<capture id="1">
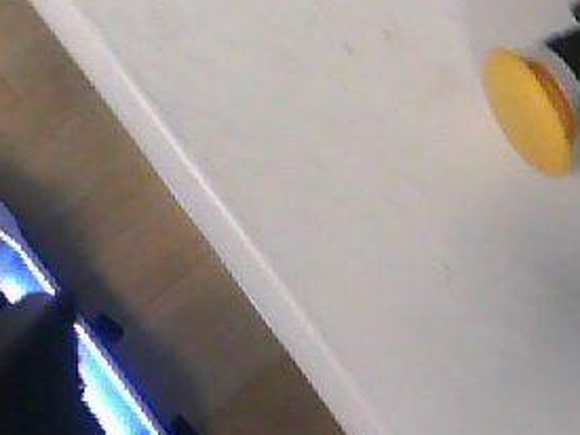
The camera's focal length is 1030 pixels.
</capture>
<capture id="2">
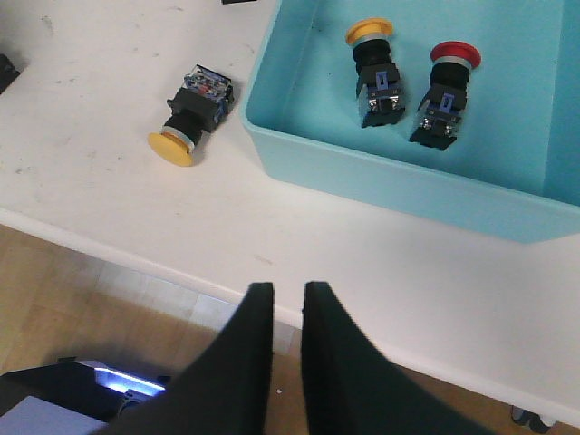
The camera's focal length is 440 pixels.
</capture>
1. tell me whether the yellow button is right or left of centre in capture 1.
right
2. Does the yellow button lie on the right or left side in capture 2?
left
